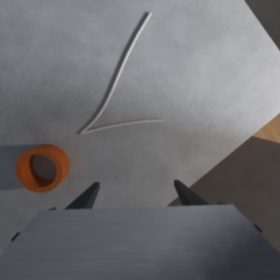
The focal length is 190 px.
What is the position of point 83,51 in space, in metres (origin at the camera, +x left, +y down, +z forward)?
(0.124, -0.193, 0.416)

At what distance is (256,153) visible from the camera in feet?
2.693

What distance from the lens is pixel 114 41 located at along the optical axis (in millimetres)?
414

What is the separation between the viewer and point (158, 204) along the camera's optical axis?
0.485 m

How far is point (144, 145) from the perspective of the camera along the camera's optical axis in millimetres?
457

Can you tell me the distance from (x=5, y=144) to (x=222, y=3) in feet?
1.902

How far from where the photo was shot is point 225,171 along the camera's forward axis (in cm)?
87.5

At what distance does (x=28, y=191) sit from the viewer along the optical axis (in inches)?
18.51

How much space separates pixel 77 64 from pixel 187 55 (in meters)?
0.243

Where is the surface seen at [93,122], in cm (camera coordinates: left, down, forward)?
(10.7, -4.1, 43.8)

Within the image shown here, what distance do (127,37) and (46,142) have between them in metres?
0.302

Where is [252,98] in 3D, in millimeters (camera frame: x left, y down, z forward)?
(-261, -95, 444)

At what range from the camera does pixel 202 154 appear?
46.4cm

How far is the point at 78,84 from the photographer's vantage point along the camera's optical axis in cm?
42.8

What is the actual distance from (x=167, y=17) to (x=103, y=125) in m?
0.273

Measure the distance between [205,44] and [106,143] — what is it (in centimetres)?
31.3

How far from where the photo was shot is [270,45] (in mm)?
424
